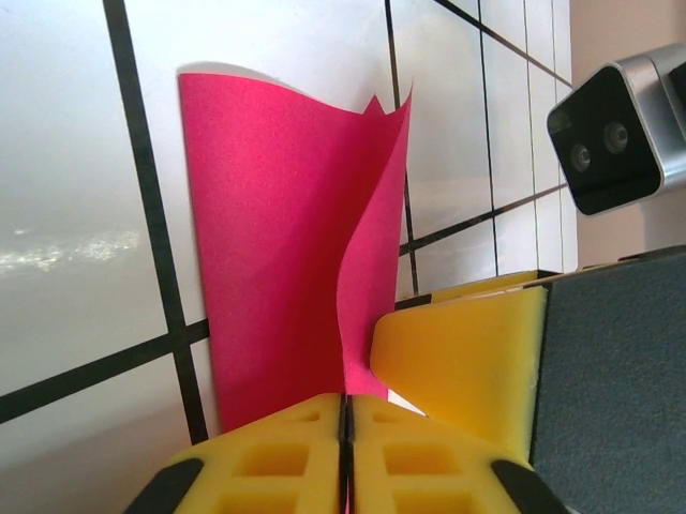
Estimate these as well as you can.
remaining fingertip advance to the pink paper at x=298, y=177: 39 millimetres.
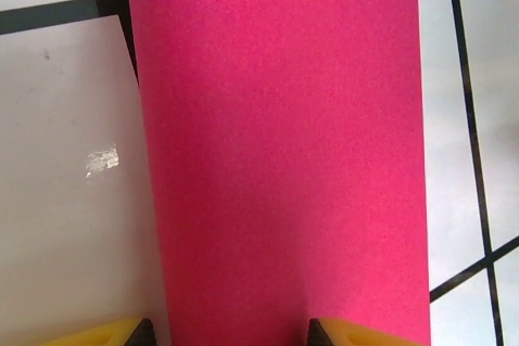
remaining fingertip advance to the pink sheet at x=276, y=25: 24 millimetres.
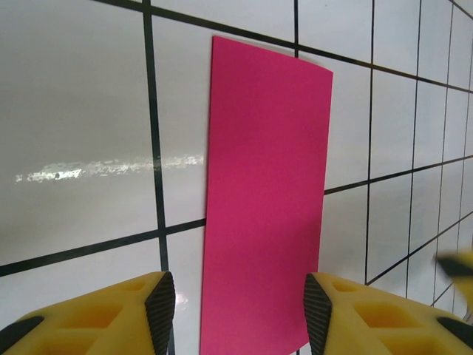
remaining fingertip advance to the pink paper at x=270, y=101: 110 millimetres.
